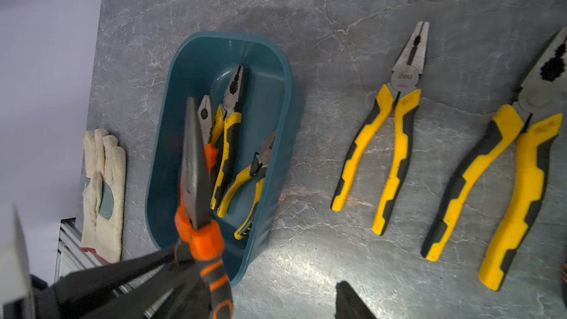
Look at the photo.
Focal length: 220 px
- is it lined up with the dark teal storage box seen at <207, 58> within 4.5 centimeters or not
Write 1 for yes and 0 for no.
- 0
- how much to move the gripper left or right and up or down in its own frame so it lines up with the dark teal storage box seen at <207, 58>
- 77 millimeters left, then 81 millimeters up
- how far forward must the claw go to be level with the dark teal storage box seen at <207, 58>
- About 232 millimeters
